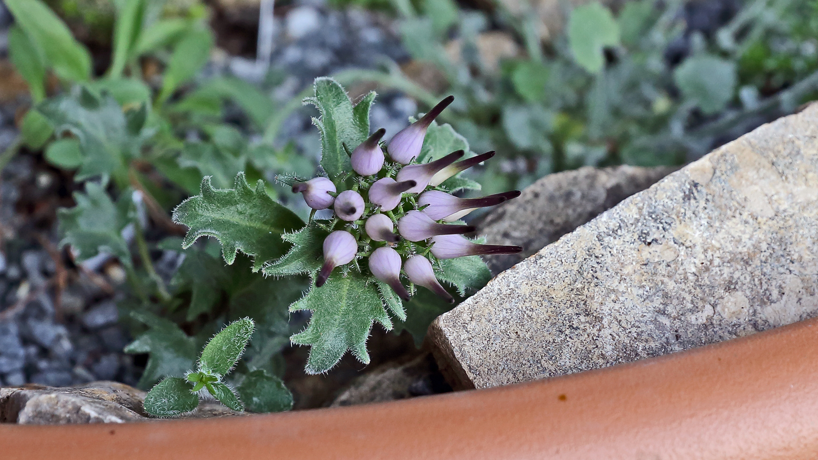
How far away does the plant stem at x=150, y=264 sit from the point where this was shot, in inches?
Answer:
I'd estimate 8.8 in.
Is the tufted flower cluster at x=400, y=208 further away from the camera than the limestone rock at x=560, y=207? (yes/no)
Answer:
no
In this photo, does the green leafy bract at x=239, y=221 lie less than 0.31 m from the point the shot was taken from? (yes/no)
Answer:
yes
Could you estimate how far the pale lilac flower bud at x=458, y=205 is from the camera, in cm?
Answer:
Looks like 15.6 cm.
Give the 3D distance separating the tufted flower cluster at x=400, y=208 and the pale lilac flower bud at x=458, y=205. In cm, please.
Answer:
Looks like 1.0 cm.
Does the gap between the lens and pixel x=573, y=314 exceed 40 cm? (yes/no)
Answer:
no
